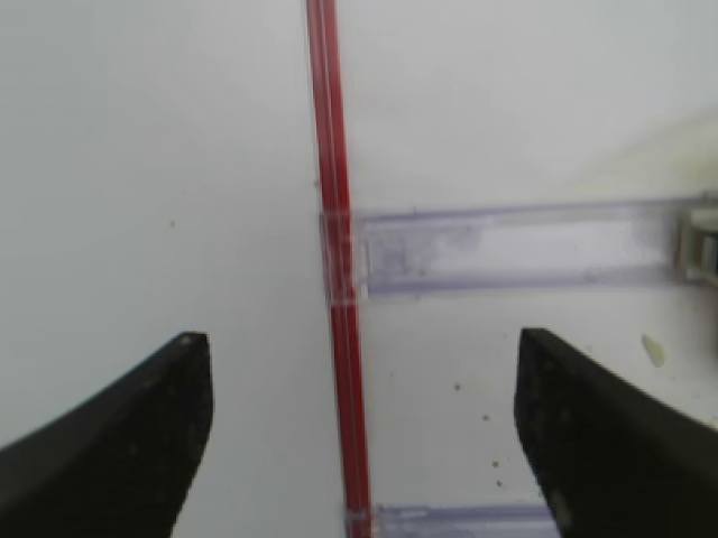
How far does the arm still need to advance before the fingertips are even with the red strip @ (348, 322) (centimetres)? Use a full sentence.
Depth-wise, along the approach, the red strip @ (348, 322) lies in front of the fingers by 9.6 cm.

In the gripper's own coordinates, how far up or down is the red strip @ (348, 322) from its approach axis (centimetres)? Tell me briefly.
It's 4.2 cm down in the gripper's frame.

